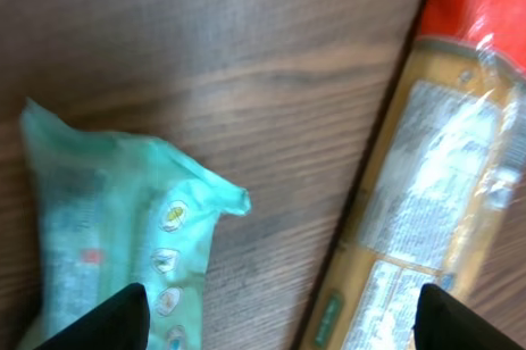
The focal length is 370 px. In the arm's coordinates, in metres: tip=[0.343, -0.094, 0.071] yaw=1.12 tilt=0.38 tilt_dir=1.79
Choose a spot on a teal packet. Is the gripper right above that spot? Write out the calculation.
Teal packet: at (133, 202)
Where the gripper would land: (224, 211)
Gap right in the image ≈ -0.037 m
Gap up in the image ≈ 0.012 m
Image right, in the arm's axes = (cos(yaw), sin(yaw)) = (cos(1.12), sin(1.12)) = (0.436, 0.900)
Image up, in the arm's axes = (-sin(yaw), cos(yaw)) = (-0.900, 0.436)
Move = gap right × image right + gap up × image up = -0.037 × (0.436, 0.900) + 0.012 × (-0.900, 0.436) = (-0.027, -0.028) m
New position = tip + move = (0.343, -0.094) + (-0.027, -0.028) = (0.316, -0.122) m
Distance to move = √((-0.027)² + (-0.028)²) = 0.039 m
Lined up (within 0.02 m)? 0.039 ≥ 0.02, so no
